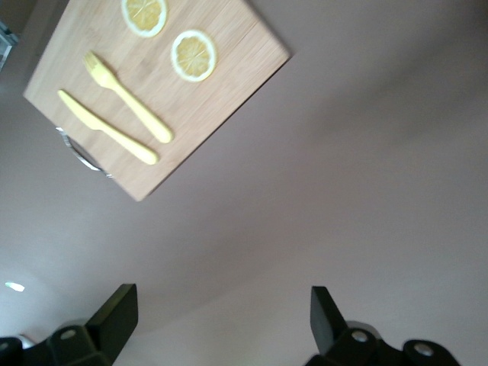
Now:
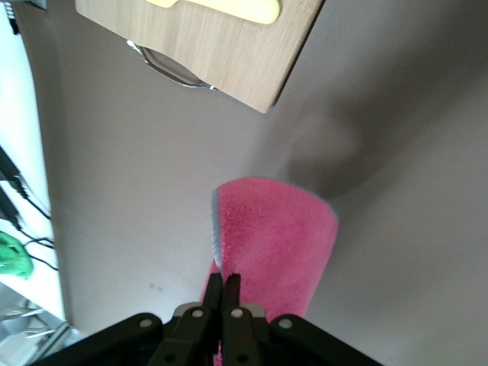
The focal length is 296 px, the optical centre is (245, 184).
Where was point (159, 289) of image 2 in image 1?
[21, 287]
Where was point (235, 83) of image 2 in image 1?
[124, 180]
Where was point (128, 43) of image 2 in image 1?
[57, 128]
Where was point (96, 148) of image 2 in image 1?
[1, 173]
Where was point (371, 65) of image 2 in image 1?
[199, 199]
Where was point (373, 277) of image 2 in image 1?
[185, 306]
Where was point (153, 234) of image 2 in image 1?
[32, 245]
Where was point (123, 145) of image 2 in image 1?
[28, 179]
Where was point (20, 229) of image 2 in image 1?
out of view
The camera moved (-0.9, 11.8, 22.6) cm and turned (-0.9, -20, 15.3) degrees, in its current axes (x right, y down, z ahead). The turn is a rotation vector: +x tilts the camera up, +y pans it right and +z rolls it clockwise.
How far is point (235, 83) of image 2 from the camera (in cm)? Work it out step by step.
In image 1: (124, 180)
Lens distortion: small
With the camera's turn undone = (124, 180) rotated by (0.9, 20, -15.3) degrees = (235, 192)
Parallax in y = 192 − 83 = 109 px
Pixels from centre = 192 − 184 = 8 px
Depth = (focal length × move down − pixels from centre × move ahead) ÷ parallax = (296 × 11.8 − 8 × 22.6) ÷ 109 = (3492.8 − 180.8) ÷ 109 = 3312 ÷ 109 = 30.4 cm
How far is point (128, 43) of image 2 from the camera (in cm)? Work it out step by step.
In image 1: (57, 128)
Lens distortion: small
With the camera's turn undone = (57, 128) rotated by (0.9, 20, -15.3) degrees = (172, 163)
Parallax in y = 163 − 43 = 120 px
Pixels from centre = 163 − 184 = -21 px
Depth = (focal length × move down − pixels from centre × move ahead) ÷ parallax = (296 × 11.8 − (-21) × 22.6) ÷ 120 = (3492.8 − (-474.6)) ÷ 120 = 3967.4 ÷ 120 = 33.1 cm
